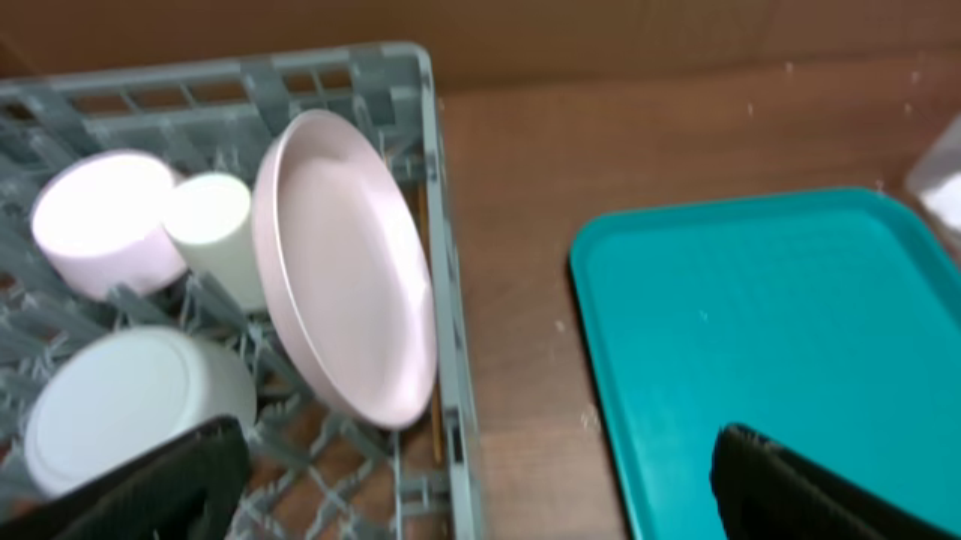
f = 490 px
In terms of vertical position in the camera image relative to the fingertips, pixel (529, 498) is further down.
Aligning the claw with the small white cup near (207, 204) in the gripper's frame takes 0.178 m to the left and 0.028 m down.
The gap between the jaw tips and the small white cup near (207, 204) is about 0.292 m.
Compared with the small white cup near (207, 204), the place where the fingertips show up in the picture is lower.
